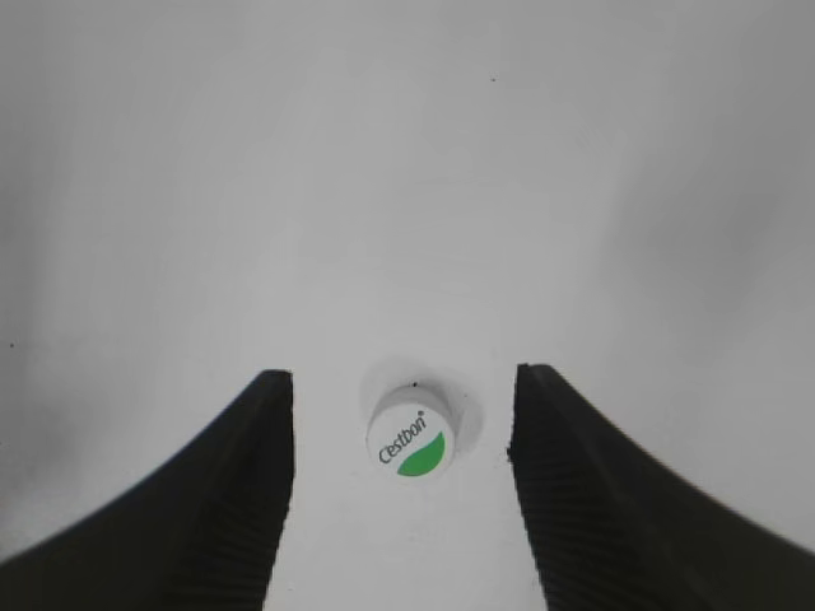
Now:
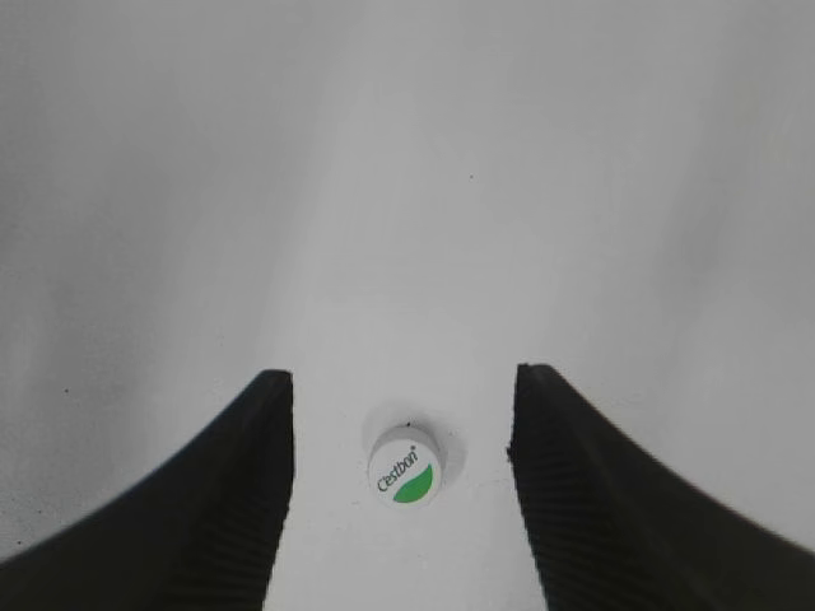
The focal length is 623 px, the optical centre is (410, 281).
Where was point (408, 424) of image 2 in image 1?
[414, 384]
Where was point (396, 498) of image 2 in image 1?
[401, 470]
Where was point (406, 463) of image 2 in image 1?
[413, 431]
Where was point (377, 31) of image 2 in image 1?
out of view
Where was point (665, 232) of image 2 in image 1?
[736, 145]
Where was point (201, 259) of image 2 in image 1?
[161, 189]
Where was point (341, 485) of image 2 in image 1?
[338, 454]
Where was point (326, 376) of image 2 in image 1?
[316, 329]
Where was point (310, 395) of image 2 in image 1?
[298, 351]
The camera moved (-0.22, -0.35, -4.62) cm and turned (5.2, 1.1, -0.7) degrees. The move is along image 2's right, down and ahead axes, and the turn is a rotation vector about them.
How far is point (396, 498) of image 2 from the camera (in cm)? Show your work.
Match in image 1: (401, 470)
Lens distortion: small
Corrected for the turn = (401, 470) rotated by (-5.2, -1.1, 0.7) degrees = (386, 534)
Disparity in y = 534 − 498 = 36 px
Pixels from centre = 534 − 281 = 253 px
Depth = (focal length × move down − pixels from centre × move ahead) ÷ disparity = (623 × (-0.35) − 253 × (-4.62)) ÷ 36 = (-218.05 − (-1168.86)) ÷ 36 = 950.81 ÷ 36 = 26.4 cm
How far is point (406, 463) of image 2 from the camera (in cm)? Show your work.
Match in image 1: (413, 431)
Lens distortion: small
Corrected for the turn = (413, 431) rotated by (-5.2, -1.1, 0.7) degrees = (399, 492)
Disparity in y = 492 − 463 = 29 px
Pixels from centre = 492 − 281 = 211 px
Depth = (focal length × move down − pixels from centre × move ahead) ÷ disparity = (623 × (-0.35) − 211 × (-4.62)) ÷ 29 = (-218.05 − (-974.82)) ÷ 29 = 756.77 ÷ 29 = 26.1 cm
